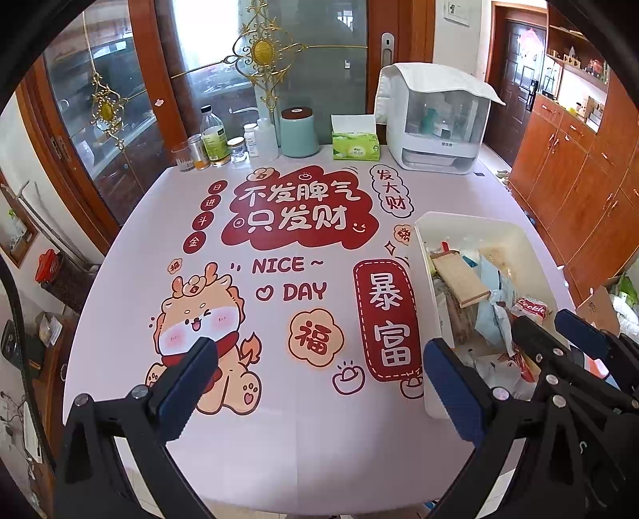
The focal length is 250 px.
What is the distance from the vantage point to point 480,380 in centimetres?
7.0

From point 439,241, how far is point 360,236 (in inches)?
5.94

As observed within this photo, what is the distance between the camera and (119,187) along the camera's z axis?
43.68 inches

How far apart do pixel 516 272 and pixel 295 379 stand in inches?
17.44

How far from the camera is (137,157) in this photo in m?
1.28

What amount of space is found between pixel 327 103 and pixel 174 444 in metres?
0.88

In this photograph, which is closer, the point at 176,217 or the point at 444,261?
the point at 444,261

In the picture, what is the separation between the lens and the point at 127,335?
35.0 centimetres

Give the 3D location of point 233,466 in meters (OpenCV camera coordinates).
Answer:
(-0.113, 0.261, 0.236)

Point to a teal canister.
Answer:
[300,132]

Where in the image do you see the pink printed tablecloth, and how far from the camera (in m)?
(280, 419), 0.279 m

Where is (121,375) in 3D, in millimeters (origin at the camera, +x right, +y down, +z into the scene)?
(-351, 188, 302)

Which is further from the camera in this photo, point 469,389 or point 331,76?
point 331,76

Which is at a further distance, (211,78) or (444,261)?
(211,78)

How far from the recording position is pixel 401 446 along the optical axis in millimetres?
246

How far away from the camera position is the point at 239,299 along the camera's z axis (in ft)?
1.28

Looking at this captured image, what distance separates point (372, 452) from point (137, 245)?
0.65m

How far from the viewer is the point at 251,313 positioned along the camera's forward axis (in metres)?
0.37

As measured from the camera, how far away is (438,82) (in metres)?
0.38

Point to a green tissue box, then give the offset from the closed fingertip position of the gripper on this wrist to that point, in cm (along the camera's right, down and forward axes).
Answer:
(355, 146), offset (10.0, -36.7, 46.2)
